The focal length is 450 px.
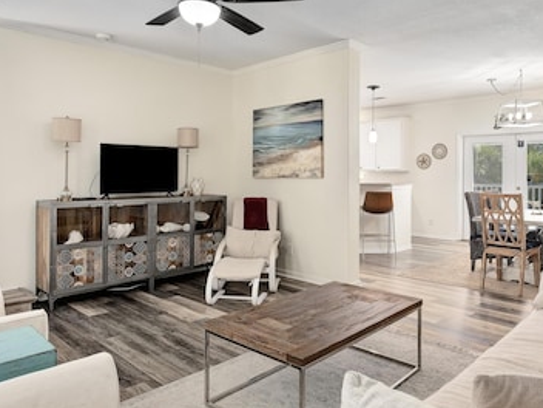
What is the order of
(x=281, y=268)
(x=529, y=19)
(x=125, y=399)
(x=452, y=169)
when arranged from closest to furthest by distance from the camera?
(x=125, y=399)
(x=529, y=19)
(x=281, y=268)
(x=452, y=169)

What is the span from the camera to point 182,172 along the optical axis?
553 cm

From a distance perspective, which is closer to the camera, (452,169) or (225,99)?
(225,99)

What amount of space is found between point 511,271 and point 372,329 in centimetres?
390

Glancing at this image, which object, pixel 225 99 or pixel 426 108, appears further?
pixel 426 108

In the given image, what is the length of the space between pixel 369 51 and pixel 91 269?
369 centimetres

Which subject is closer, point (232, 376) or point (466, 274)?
point (232, 376)

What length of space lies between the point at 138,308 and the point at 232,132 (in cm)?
271

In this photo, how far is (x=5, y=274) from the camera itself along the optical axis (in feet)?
14.1

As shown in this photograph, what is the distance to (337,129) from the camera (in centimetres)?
475

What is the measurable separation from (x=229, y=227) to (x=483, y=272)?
2768mm

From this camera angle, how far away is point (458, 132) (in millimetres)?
7950

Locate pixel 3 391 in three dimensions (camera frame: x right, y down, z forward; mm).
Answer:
(-788, 551, 1398)

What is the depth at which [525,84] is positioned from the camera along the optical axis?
666 centimetres

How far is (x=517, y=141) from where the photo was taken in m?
7.36

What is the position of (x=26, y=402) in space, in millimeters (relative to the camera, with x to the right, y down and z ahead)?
(-724, 587, 1404)

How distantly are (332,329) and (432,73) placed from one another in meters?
4.75

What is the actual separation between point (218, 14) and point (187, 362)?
222 cm

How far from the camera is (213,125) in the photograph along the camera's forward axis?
5810mm

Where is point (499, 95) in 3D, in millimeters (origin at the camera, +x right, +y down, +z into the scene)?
(3847, -1840, 7403)

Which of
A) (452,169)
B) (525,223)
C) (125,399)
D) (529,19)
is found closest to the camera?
(125,399)

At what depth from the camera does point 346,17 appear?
3907 mm

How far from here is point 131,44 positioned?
4803mm
